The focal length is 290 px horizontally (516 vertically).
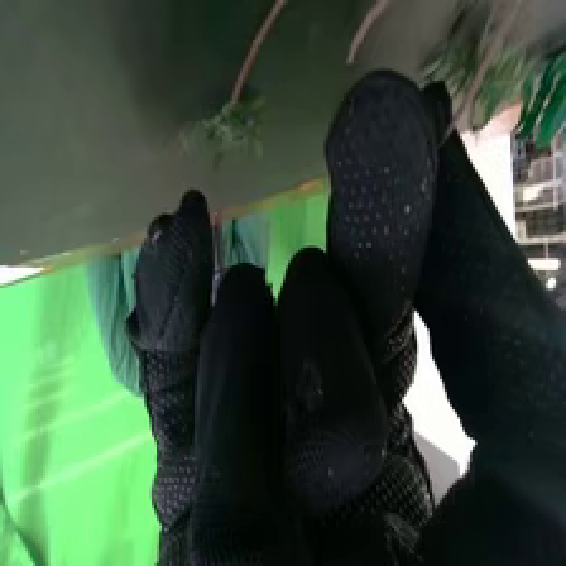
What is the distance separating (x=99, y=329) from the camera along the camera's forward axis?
68.2 centimetres

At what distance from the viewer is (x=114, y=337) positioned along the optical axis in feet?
2.24

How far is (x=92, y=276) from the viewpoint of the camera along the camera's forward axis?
66.5cm
